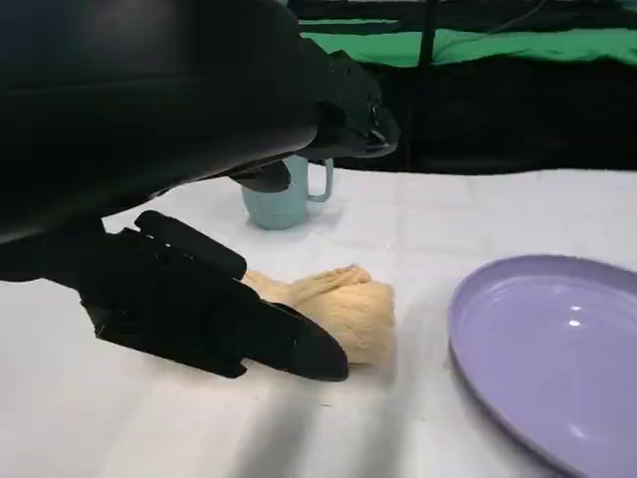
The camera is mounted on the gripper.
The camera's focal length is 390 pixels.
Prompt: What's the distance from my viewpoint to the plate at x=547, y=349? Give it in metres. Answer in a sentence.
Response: The plate at x=547, y=349 sits 0.274 metres from the camera.

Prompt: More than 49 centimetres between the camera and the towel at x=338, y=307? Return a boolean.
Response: false

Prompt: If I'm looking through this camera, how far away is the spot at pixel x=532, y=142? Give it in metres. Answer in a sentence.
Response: Looking through the camera, the spot at pixel x=532, y=142 is about 0.719 metres away.

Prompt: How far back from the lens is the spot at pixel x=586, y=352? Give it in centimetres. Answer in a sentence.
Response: Along the camera's viewing axis, the spot at pixel x=586, y=352 is 27.0 centimetres out.

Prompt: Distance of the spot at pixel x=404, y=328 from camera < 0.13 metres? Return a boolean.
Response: false

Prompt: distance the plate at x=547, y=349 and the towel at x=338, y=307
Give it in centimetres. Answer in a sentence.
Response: Measured point to point, the plate at x=547, y=349 and the towel at x=338, y=307 are 15.1 centimetres apart.

